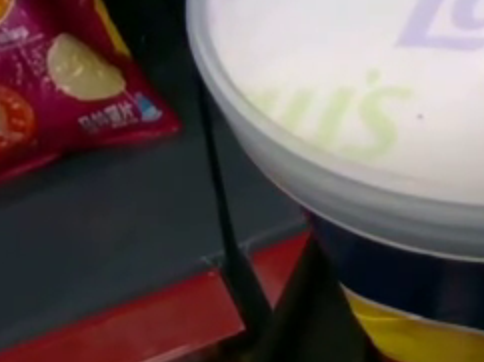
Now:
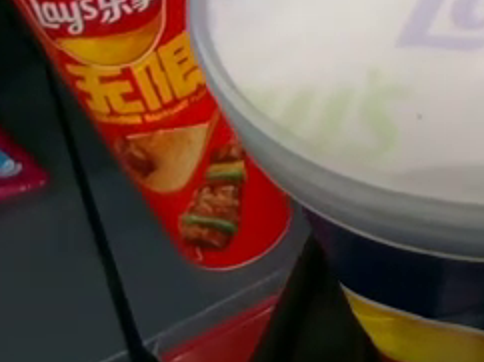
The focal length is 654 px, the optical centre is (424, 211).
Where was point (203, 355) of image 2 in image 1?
[278, 265]
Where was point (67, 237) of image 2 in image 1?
[189, 167]
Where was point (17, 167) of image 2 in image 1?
[157, 113]
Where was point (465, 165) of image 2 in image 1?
moved
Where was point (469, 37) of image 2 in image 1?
moved
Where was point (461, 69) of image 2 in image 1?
moved
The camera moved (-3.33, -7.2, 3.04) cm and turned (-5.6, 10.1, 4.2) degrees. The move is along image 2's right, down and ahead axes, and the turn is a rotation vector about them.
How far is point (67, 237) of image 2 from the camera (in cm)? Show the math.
Same point in image 1: (189, 167)
Lens distortion: small
With the camera's turn undone = (189, 167) rotated by (5.6, -10.1, -4.2) degrees = (40, 119)
Parallax in y = 119 - 237 = -118 px
Pixels from centre = 119 - 211 = -92 px
Depth = (focal length * move down - pixels from centre * move ahead) / parallax = (654 * (-7.2) - (-92) * 3.04) / (-118) = (-4708.8 - (-279.68)) / (-118) = -4429.12 / (-118) = 37.5 cm
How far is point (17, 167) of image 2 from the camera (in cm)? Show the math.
Same point in image 1: (157, 113)
Lens distortion: small
With the camera's turn undone = (157, 113) rotated by (5.6, -10.1, -4.2) degrees = (-7, 60)
Parallax in y = 60 - 167 = -107 px
Pixels from centre = 60 - 211 = -151 px
Depth = (focal length * move down - pixels from centre * move ahead) / parallax = (654 * (-7.2) - (-151) * 3.04) / (-107) = (-4708.8 - (-459.04)) / (-107) = -4249.76 / (-107) = 39.7 cm
